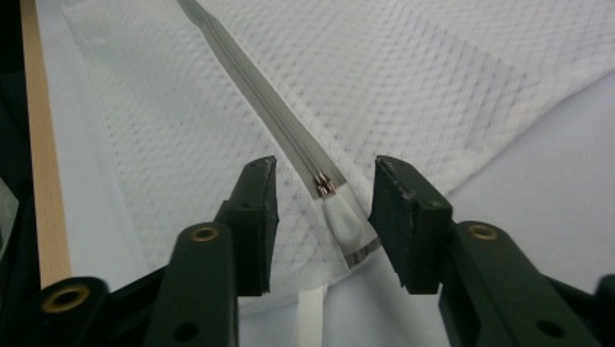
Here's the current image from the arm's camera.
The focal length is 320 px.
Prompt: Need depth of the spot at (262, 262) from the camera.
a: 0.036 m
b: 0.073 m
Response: b

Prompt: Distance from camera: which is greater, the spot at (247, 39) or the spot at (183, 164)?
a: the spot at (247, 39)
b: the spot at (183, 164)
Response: a

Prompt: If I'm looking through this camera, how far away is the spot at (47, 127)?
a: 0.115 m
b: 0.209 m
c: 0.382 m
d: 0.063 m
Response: b

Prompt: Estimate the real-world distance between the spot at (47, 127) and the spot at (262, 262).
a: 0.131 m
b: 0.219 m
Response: b

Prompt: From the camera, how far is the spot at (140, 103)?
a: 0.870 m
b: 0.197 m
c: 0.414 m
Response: b

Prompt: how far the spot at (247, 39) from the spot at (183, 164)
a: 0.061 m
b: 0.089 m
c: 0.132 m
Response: b

